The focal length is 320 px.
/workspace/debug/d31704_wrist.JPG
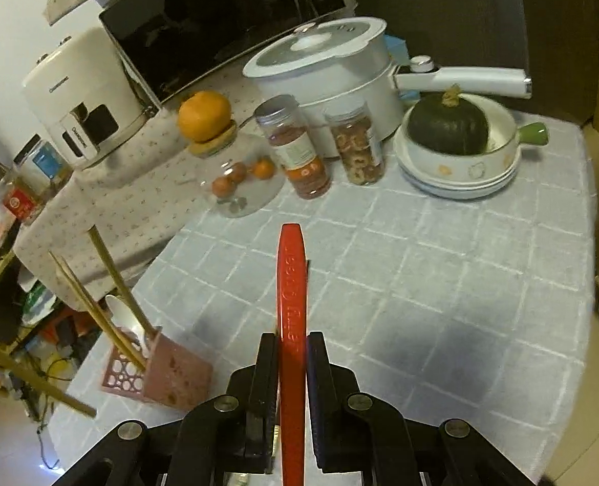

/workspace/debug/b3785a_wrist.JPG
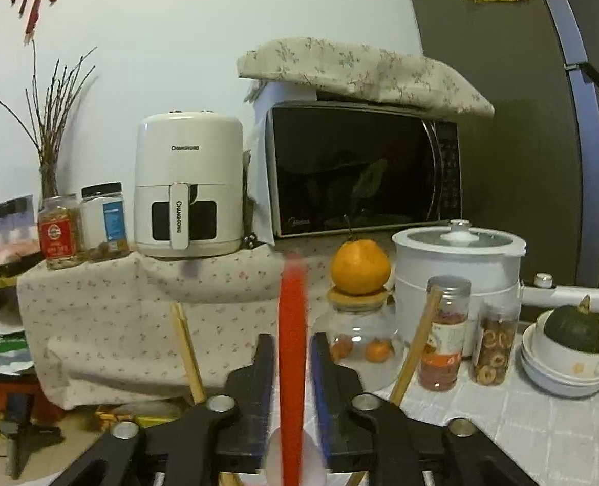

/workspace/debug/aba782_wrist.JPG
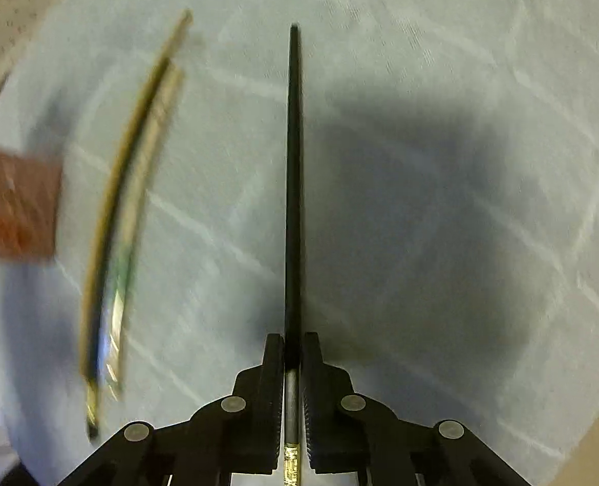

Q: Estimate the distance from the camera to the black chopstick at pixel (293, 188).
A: around 12.9 centimetres
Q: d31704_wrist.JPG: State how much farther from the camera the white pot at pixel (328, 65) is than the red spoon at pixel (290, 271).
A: around 23.1 centimetres
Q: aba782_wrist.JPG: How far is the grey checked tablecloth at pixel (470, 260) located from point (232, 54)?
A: around 14.9 centimetres
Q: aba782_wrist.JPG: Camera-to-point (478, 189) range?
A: around 11.3 centimetres
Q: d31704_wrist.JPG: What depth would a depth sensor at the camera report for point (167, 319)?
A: around 41.7 centimetres
